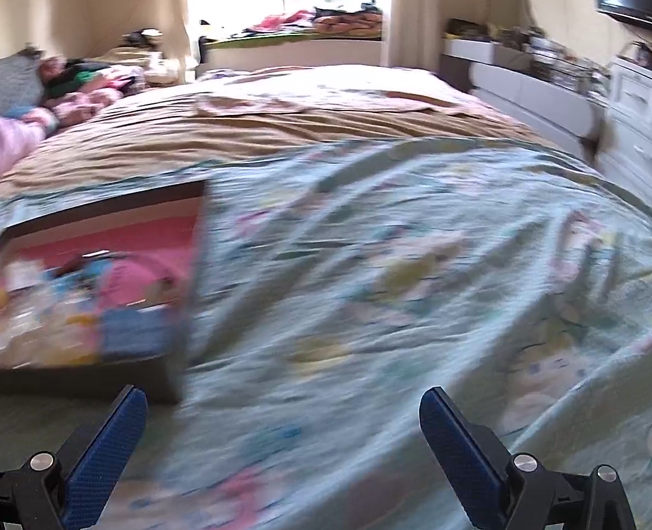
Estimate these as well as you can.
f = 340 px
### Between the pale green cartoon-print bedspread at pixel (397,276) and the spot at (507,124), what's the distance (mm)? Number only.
674

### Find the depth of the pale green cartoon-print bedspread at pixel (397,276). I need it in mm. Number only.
241

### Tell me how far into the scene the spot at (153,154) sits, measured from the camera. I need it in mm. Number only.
543

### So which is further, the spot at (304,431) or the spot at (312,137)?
spot at (312,137)

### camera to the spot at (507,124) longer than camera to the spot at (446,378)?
Yes

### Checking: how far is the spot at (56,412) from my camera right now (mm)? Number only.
147

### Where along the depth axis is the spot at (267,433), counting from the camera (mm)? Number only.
152

